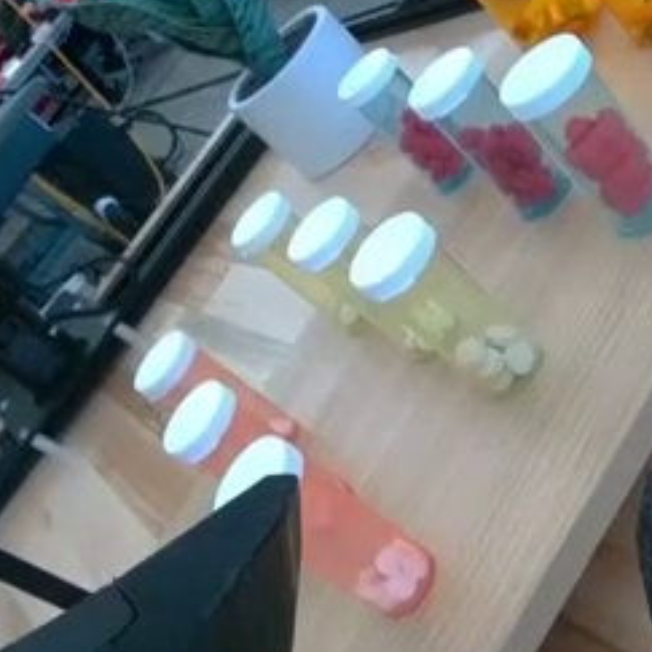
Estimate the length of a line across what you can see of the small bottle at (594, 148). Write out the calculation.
Real size ≈ 6.8 cm
Edge pixels: (529, 51), (649, 231)
Apparent size = √((649 - 529)² + (231 - 51)²) = 216 px
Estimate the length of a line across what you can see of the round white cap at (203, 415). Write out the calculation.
Real size ≈ 2.6 cm
Edge pixels: (175, 458), (223, 387)
Apparent size = √((223 - 175)² + (458 - 387)²) = 86 px
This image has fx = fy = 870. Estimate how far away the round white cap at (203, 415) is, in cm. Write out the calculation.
Depth = focal length × real size / apparent size = 870 × 2.6 / 86 = 26.3 cm
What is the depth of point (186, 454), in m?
0.263
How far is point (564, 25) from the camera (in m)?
0.382
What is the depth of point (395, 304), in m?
0.251
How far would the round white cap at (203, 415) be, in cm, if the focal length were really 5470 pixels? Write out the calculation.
Depth = focal length × real size / apparent size = 5470 × 2.6 / 86 = 165.4 cm
